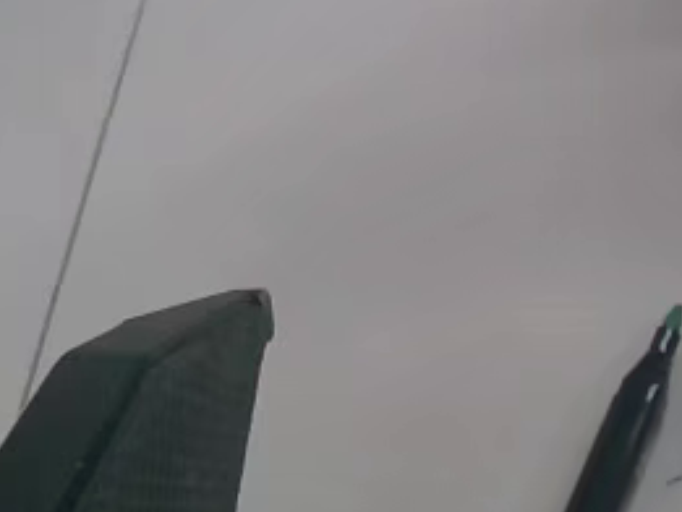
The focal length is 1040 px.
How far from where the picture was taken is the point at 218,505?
90 mm

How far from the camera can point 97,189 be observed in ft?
0.95

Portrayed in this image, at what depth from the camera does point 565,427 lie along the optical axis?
0.615 feet

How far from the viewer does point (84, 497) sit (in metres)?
0.07

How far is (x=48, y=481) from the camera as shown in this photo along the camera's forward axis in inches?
2.68

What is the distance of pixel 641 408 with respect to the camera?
175 mm
